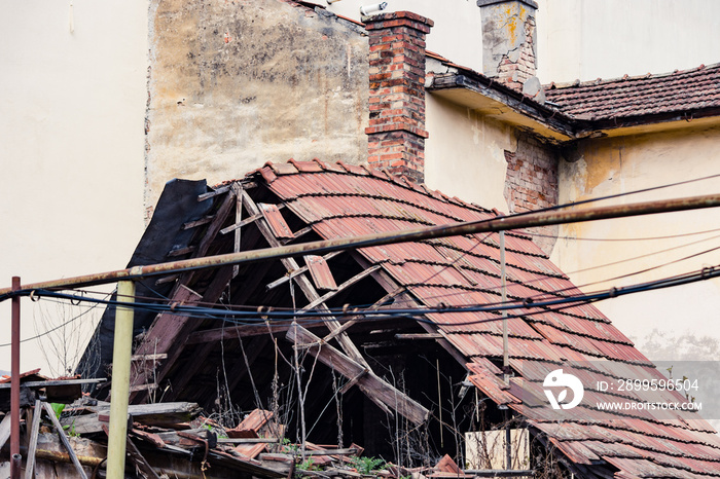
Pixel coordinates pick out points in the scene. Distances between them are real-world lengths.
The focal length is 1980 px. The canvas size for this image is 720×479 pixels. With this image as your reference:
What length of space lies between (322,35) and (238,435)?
11532 mm

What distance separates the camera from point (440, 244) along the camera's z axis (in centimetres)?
2165

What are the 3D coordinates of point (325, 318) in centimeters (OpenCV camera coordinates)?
(-32, 74, 1858)

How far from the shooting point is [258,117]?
28.7 metres

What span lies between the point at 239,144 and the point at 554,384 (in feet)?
36.8

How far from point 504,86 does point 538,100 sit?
7.75 feet

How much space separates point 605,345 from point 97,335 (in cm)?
606

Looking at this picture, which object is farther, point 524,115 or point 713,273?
point 524,115

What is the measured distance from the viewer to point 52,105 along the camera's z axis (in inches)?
1210

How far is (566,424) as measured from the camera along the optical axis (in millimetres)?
17430

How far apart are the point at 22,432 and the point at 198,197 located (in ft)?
15.3

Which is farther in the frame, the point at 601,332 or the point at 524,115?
the point at 524,115

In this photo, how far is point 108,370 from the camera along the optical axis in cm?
2029

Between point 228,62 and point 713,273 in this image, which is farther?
point 228,62

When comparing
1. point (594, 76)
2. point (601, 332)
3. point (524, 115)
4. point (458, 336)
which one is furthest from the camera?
point (594, 76)

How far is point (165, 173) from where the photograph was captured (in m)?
30.8

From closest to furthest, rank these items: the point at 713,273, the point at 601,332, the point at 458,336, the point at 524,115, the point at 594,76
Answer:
the point at 713,273 < the point at 458,336 < the point at 601,332 < the point at 524,115 < the point at 594,76

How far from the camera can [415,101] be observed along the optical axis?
25968 mm

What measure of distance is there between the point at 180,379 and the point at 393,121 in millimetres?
5620

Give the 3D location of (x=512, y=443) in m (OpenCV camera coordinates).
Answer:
(1.31, 1.75, 17.02)

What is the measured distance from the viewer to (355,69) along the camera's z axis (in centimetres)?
2685

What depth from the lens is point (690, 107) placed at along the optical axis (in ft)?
93.2

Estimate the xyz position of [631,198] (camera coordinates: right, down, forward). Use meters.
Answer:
(4.00, -0.60, 29.25)
